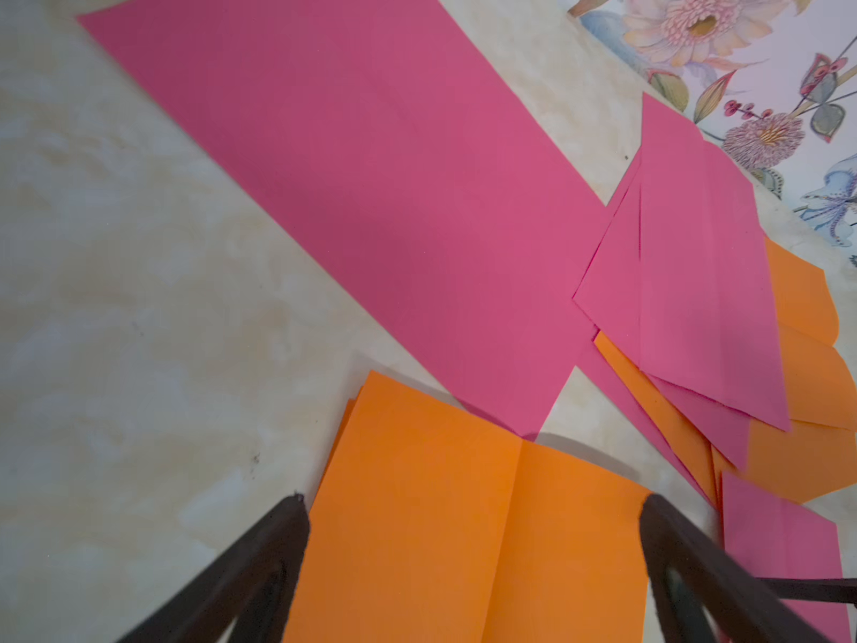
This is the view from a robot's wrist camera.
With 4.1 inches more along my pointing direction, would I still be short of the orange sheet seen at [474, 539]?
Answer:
no
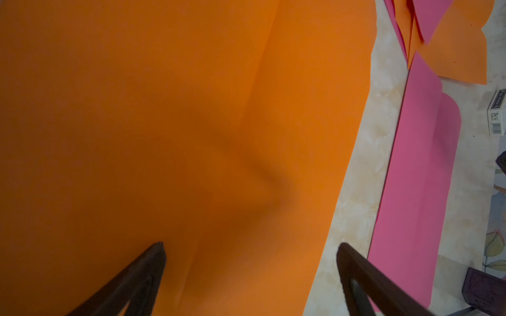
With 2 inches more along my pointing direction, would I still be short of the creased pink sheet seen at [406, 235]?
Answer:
yes
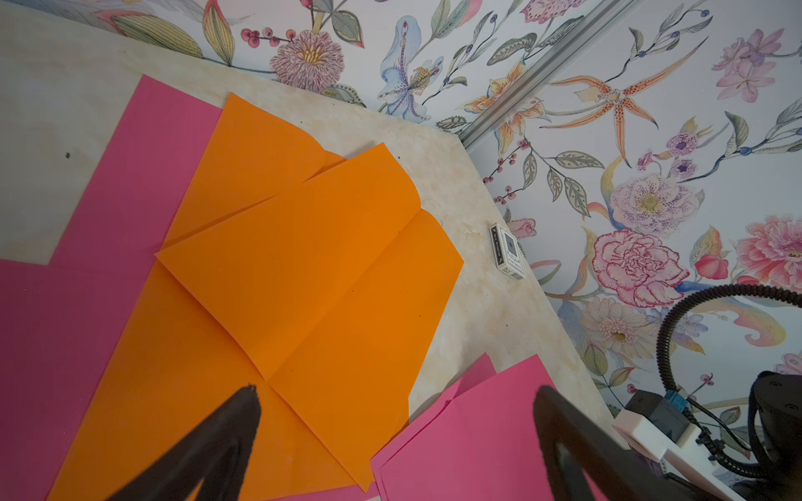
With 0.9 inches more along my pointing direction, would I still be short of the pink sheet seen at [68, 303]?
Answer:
yes
